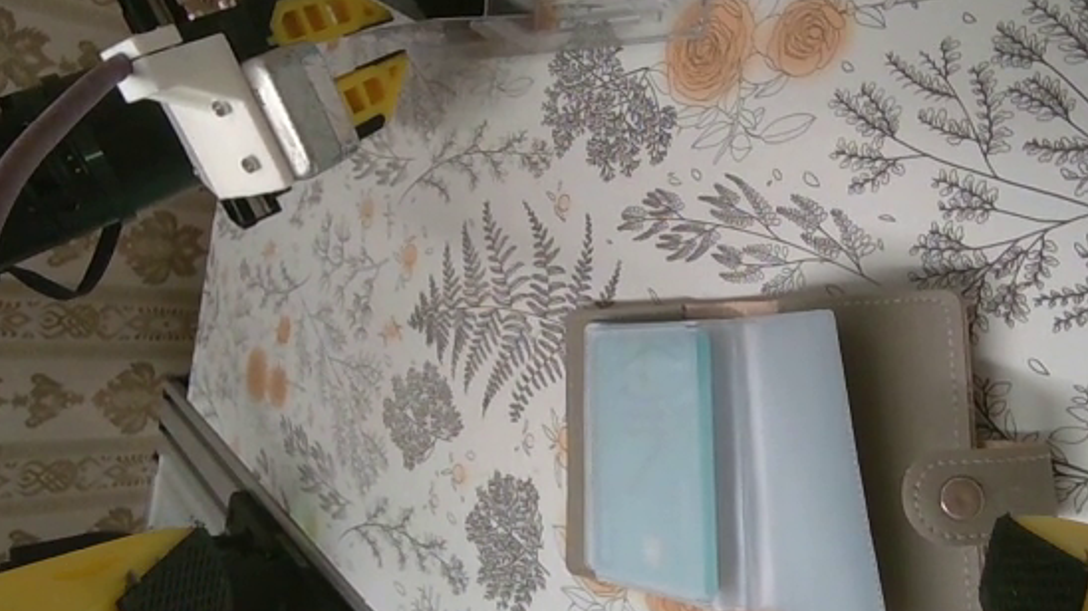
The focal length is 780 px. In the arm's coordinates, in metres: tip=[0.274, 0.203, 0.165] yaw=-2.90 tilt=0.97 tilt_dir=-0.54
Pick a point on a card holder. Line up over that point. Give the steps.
Card holder: pixel (938, 490)
Going straight down, the gripper lands at: (988, 477)
Offset right in the image: about -0.010 m
Offset up in the image: about -0.004 m
Image right, in the arm's axes = (cos(yaw), sin(yaw)) = (cos(-2.90), sin(-2.90)) = (-0.971, -0.239)
Image up, in the arm's axes = (-sin(yaw), cos(yaw)) = (0.239, -0.971)
Move = offset right * image right + offset up * image up = -0.010 * (-0.971, -0.239) + (-0.004) * (0.239, -0.971) = (0.009, 0.006) m
New position = tip + move = (0.274, 0.203) + (0.009, 0.006) = (0.283, 0.209) m
Distance to move = sqrt(0.009^2 + 0.006^2) = 0.011 m
Lined up to begin with (within 0.02 m)? 0.011 < 0.02, so yes
